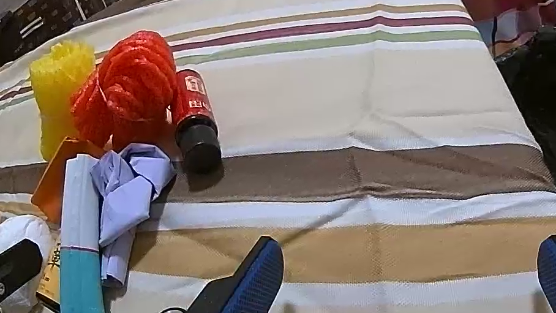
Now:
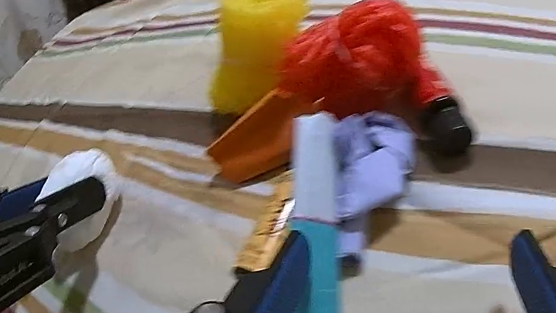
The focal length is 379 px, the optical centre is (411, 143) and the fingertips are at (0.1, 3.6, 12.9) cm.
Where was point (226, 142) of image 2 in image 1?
[42, 189]
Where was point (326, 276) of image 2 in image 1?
[92, 298]
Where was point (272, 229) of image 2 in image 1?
[55, 259]
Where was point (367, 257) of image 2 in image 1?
[128, 278]
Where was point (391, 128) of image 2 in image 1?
[148, 156]
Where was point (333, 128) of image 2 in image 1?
[90, 166]
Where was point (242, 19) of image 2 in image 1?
[44, 78]
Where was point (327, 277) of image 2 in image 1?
[93, 298]
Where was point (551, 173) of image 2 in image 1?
[297, 176]
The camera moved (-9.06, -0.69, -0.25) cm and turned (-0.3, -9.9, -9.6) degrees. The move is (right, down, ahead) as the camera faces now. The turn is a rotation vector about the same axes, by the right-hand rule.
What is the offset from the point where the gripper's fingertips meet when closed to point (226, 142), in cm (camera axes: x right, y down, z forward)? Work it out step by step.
Match in image 1: (42, 189)
Lens distortion: too large to triangulate
Estimated depth ~ 16.6 cm
Right of the camera ~ -8.9 cm
Down from the camera ~ 0.0 cm
From the fingertips = (right, down, depth) - fingertips = (-8.9, 0.0, 16.6) - (0.1, 3.6, 12.9) = (-9.0, -3.6, 3.7) cm
If I closed now, would that point be between the fingertips? no
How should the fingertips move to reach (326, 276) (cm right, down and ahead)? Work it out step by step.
Match in image 1: (92, 298)
Lens distortion: too large to triangulate
Estimated depth ~ 12.6 cm
Right of the camera ~ -3.0 cm
Down from the camera ~ 4.7 cm
From the fingertips = (right, down, depth) - fingertips = (-3.0, 4.7, 12.6) - (0.1, 3.6, 12.9) = (-3.1, 1.1, -0.3) cm
If I closed now, would that point be between the fingertips? maybe
